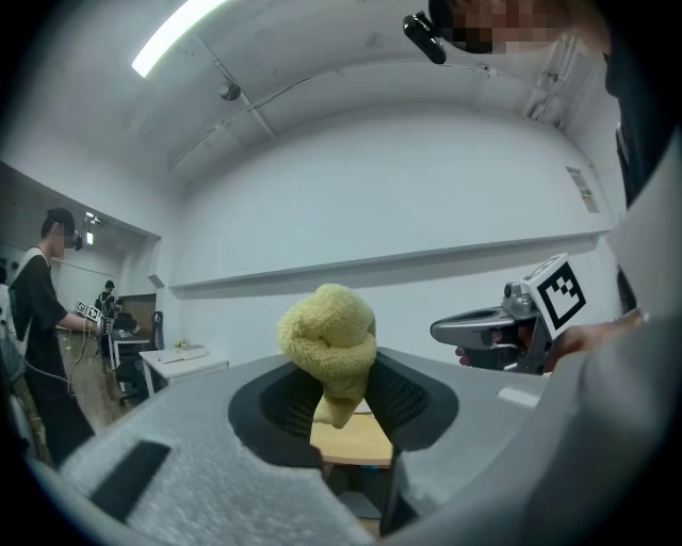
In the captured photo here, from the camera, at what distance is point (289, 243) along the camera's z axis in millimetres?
1101

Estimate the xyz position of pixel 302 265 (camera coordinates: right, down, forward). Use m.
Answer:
(-0.259, -0.038, 1.040)

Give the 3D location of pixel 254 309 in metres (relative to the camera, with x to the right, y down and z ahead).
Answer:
(-0.747, 0.336, 1.259)

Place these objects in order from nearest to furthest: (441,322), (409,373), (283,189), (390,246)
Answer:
(409,373), (441,322), (390,246), (283,189)

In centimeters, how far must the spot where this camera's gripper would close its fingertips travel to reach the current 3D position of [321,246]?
95.5

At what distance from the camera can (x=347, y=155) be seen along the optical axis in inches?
45.03

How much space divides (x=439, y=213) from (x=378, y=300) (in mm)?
679

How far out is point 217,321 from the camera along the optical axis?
1.344m

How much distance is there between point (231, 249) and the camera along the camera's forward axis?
1.258 metres

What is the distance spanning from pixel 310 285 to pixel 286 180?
92.9cm

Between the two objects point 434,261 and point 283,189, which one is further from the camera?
point 283,189

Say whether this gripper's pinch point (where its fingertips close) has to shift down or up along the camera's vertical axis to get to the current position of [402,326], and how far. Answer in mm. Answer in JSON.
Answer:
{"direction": "down", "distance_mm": 311}

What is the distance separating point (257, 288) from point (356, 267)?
0.865 m

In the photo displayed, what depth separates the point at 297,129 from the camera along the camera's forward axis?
140.5 cm

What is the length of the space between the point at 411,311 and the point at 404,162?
1.063m

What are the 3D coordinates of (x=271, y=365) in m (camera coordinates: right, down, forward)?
(-0.038, 0.051, 0.075)

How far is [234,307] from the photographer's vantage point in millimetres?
1316

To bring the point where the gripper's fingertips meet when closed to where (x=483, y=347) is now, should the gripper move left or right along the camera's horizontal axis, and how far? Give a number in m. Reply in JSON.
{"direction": "right", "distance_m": 0.157}

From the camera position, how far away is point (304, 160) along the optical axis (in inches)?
49.34

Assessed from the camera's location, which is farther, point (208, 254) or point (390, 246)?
point (208, 254)

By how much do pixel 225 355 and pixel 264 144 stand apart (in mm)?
2332

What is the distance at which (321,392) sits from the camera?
0.315 feet

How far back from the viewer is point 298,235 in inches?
43.13

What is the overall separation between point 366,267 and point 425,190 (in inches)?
26.09

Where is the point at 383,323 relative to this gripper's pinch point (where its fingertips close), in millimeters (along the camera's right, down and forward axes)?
(264, 294, 895)

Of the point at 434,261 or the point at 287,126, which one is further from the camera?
the point at 287,126

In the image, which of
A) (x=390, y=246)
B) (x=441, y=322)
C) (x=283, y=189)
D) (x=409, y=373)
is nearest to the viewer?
(x=409, y=373)
